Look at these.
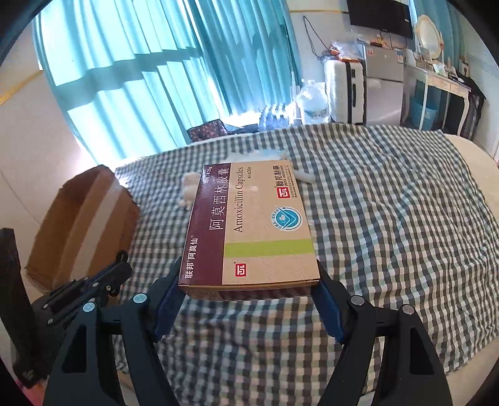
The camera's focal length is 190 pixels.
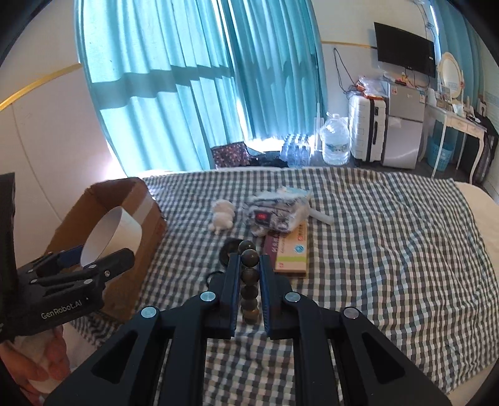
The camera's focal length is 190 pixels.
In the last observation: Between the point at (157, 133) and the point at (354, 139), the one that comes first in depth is the point at (157, 133).
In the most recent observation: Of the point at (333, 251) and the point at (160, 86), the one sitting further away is the point at (160, 86).
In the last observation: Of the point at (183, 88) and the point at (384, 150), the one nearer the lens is the point at (183, 88).
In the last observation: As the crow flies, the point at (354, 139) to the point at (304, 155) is 48.9 centimetres.
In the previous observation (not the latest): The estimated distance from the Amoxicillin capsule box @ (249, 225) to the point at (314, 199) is 22.1 centimetres.
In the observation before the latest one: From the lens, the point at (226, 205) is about 12.5 centimetres away.
